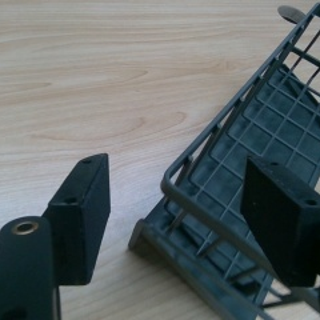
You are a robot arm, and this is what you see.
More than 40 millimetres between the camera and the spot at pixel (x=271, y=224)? yes
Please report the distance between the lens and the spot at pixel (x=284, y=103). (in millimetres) 310 millimetres
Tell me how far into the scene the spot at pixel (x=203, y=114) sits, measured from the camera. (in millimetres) 294 millimetres
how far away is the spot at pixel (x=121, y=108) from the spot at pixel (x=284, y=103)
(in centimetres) 17.2 centimetres
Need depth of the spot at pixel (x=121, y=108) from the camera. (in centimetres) 27.4 centimetres
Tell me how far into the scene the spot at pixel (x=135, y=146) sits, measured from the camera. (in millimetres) 255 millimetres
